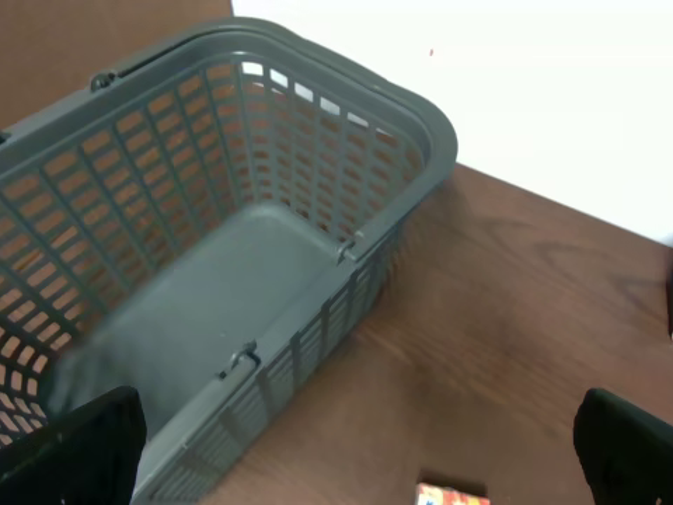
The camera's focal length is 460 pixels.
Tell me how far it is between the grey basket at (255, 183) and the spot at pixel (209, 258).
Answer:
4.6in
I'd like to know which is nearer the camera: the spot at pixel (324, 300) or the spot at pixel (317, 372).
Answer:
the spot at pixel (324, 300)
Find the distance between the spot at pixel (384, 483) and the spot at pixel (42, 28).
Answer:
24.7in
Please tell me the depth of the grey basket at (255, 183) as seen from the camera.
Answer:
24.1in
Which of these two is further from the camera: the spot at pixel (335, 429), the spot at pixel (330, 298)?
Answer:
the spot at pixel (335, 429)
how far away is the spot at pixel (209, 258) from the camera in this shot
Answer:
23.6in
